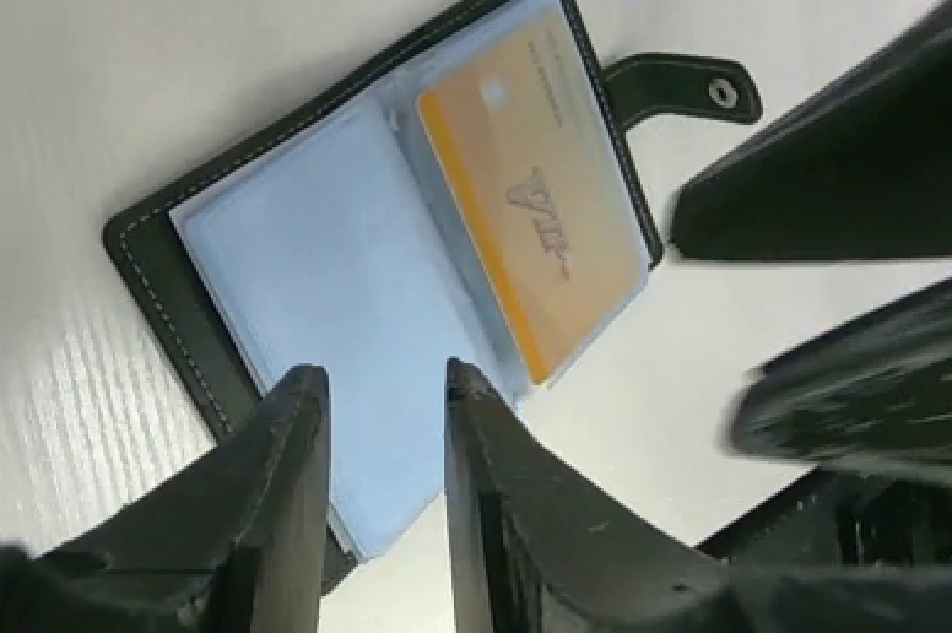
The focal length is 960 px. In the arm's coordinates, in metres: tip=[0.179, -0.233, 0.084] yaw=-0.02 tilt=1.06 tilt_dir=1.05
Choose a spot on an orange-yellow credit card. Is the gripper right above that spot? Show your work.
Orange-yellow credit card: pixel (516, 128)
Where the gripper would land: (171, 356)
Gap right in the picture ≈ 0.098 m
Gap up in the picture ≈ 0.056 m
Picture right, in the arm's axes = (cos(yaw), sin(yaw)) = (cos(-0.02), sin(-0.02)) = (1.000, -0.020)
Picture up, in the arm's axes = (-sin(yaw), cos(yaw)) = (0.020, 1.000)
Move = gap right · picture right + gap up · picture up = 0.098 · (1.000, -0.020) + 0.056 · (0.020, 1.000) = (0.099, 0.054) m
Target = tip + move = (0.179, -0.233) + (0.099, 0.054) = (0.278, -0.179) m
Distance to move = √(0.099² + 0.054²) = 0.113 m
Lined up (within 0.02 m)? 0.113 ≥ 0.02, so no
